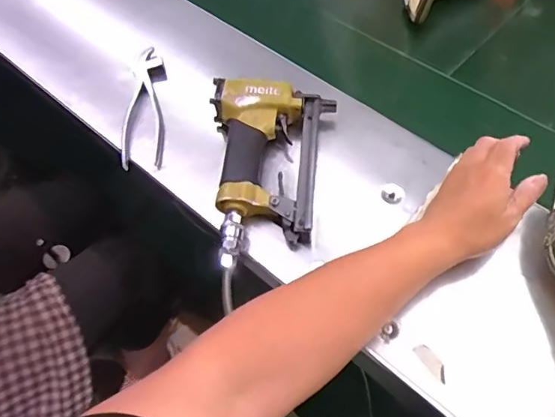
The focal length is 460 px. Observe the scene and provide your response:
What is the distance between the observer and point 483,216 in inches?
15.93

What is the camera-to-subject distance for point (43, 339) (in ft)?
2.060

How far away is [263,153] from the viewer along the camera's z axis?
1.731 feet

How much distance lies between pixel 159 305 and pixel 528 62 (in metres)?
0.658

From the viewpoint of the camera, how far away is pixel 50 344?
62.9 centimetres

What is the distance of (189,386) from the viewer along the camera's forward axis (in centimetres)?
30.8

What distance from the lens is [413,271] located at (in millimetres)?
397

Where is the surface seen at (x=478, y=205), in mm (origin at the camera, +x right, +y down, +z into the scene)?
(185, -2, 406)

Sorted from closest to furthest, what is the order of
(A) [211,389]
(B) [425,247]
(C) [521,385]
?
(A) [211,389], (B) [425,247], (C) [521,385]

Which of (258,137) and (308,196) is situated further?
(258,137)

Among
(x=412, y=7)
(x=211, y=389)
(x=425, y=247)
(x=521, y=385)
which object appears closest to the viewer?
(x=211, y=389)

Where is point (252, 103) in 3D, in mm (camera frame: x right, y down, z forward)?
(-28, -119, 531)

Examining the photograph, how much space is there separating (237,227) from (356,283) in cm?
14.5

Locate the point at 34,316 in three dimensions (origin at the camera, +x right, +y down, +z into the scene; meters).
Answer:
(-0.318, 0.143, 0.638)

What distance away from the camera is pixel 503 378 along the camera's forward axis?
461 millimetres

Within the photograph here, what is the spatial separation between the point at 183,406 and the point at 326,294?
132mm

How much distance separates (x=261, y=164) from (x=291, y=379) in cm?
26.0

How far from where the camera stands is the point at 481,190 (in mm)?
409

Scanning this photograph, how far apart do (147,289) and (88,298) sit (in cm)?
7.6

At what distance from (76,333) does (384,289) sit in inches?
17.98

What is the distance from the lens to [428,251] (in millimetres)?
400

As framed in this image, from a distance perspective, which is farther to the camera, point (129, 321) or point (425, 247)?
point (129, 321)

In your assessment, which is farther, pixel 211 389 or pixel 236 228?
pixel 236 228
